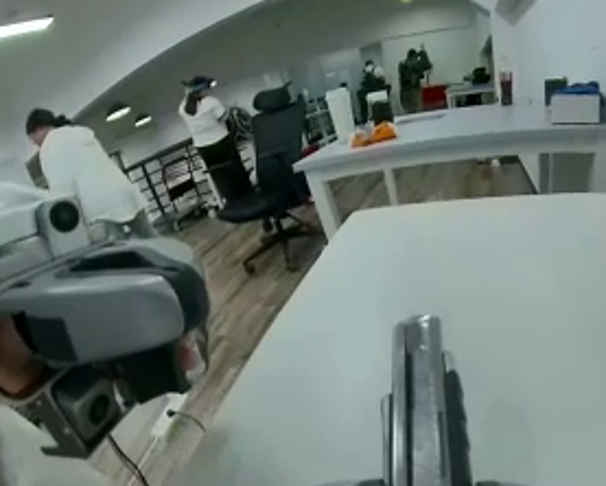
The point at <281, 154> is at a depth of 2.06 m.
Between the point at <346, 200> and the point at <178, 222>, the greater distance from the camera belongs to the point at <178, 222>.
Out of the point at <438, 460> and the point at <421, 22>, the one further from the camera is the point at <421, 22>.
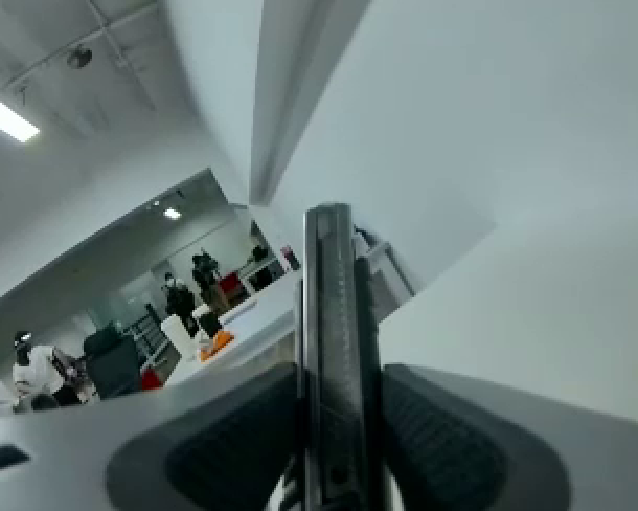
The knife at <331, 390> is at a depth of 0.11 m.
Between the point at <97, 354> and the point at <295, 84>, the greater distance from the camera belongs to the point at <97, 354>.
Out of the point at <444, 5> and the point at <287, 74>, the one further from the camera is the point at <287, 74>.
